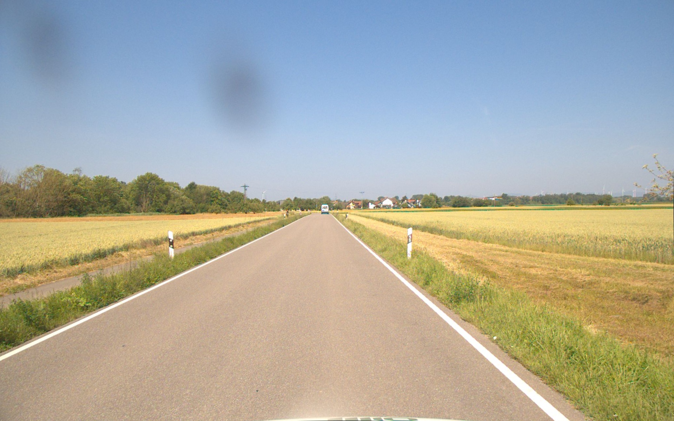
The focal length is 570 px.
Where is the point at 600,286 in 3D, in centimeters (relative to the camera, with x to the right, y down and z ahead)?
(710, 209, 1561)

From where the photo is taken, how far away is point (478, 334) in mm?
7029

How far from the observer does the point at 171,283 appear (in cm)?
1299

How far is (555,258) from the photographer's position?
23007 millimetres

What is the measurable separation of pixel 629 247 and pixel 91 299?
64.7 feet

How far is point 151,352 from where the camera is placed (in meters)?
6.43

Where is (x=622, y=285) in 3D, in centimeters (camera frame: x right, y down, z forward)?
(764, 205, 1545)

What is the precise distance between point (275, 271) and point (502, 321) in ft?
25.8

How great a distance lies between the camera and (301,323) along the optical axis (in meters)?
7.74

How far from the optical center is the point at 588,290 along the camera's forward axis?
14996 millimetres

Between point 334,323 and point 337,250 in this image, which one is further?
point 337,250

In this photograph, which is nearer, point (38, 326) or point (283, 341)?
point (283, 341)

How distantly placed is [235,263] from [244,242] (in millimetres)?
10666

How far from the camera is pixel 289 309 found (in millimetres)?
8748

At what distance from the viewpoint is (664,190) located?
37.3ft

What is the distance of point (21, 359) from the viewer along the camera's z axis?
6.32m

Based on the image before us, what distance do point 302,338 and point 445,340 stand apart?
1.71 meters

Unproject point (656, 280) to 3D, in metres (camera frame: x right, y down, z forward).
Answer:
(9.02, 2.02, 16.24)

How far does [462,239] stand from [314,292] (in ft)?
85.8

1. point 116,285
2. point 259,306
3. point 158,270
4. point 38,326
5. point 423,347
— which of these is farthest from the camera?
point 158,270

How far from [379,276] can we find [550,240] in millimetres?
16244

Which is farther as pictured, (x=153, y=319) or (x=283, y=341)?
(x=153, y=319)

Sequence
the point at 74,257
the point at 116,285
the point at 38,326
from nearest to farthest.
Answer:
the point at 38,326 < the point at 116,285 < the point at 74,257
